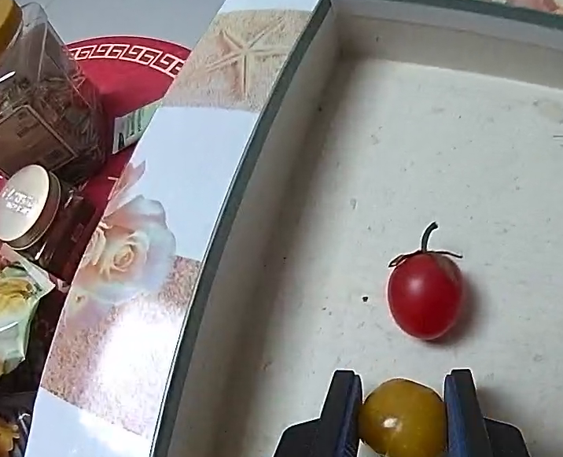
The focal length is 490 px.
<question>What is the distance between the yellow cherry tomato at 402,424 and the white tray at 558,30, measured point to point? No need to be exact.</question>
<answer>Around 144 millimeters.</answer>
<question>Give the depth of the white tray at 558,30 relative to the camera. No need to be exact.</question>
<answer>Around 144 millimeters.</answer>
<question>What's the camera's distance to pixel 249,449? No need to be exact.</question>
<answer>Around 135 millimeters.</answer>
